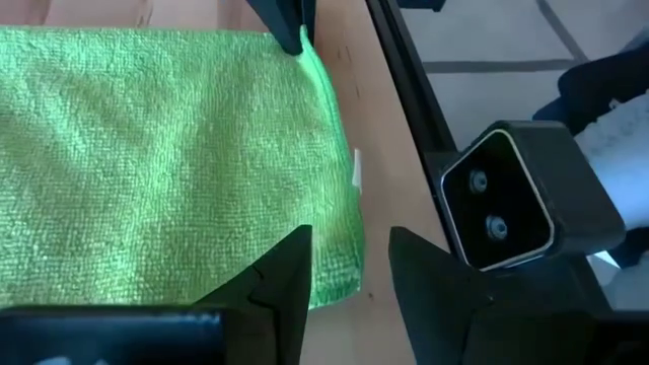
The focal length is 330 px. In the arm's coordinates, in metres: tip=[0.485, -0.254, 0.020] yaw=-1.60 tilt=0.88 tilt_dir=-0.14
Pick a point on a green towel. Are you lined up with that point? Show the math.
Green towel: pixel (174, 153)
Going straight down, the gripper lands at: (347, 259)
Offset right in the image ≈ -0.073 m
Offset up in the image ≈ 0.044 m
Image right, in the arm's axes = (cos(yaw), sin(yaw)) = (cos(-1.60), sin(-1.60)) = (-0.029, -1.000)
Image up, in the arm's axes = (-sin(yaw), cos(yaw)) = (1.000, -0.029)
Move = offset right × image right + offset up × image up = -0.073 × (-0.029, -1.000) + 0.044 × (1.000, -0.029) = (0.046, 0.072) m
Target = tip + move = (0.485, -0.254) + (0.046, 0.072) = (0.531, -0.182) m
Length of the move = √(0.046² + 0.072²) = 0.085 m
Lined up (within 0.02 m)? 0.085 ≥ 0.02, so no
